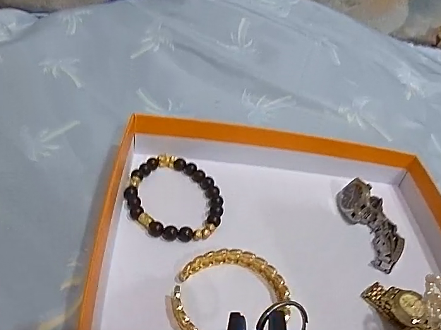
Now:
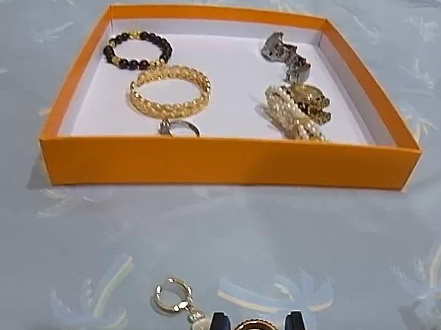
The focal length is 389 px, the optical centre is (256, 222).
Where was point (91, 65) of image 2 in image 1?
[110, 236]
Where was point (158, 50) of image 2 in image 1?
[202, 197]
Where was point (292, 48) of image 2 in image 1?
[378, 203]
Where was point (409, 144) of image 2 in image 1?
out of view
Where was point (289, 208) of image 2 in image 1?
out of view
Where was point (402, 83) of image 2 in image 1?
out of view
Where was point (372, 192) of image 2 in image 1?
out of view
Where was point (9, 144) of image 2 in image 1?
out of view
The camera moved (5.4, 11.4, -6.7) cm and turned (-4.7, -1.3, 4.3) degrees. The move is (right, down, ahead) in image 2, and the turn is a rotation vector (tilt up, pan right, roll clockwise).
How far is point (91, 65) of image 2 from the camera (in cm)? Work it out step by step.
Same point in image 1: (110, 236)
Lens distortion: too large to triangulate
Depth by eye ≈ 25.5 cm
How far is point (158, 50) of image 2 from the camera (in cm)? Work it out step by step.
Same point in image 1: (202, 197)
Lens distortion: too large to triangulate
Depth by eye ≈ 30.1 cm
